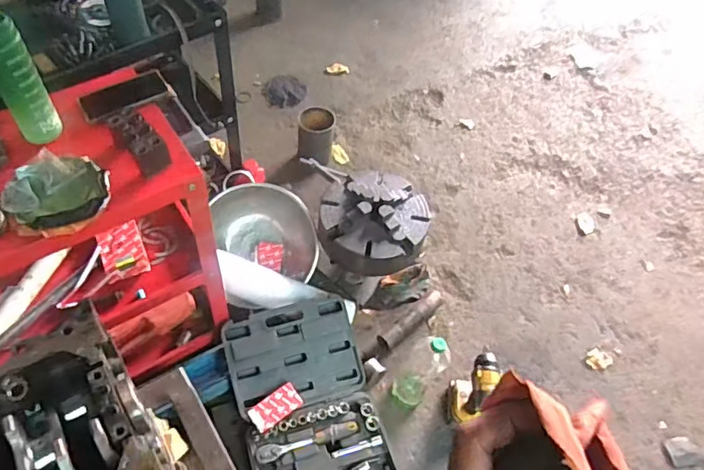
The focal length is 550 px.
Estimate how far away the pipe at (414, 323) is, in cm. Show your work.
Edges: (382, 345), (441, 294)
Actual size: about 22.2 cm
Size in pixels = sqrt((441 - 382)^2 + (345 - 294)^2) = 78 px
Depth = focal length * actual size / size in pixels = 550 * 22.2 / 78 = 156.5 cm
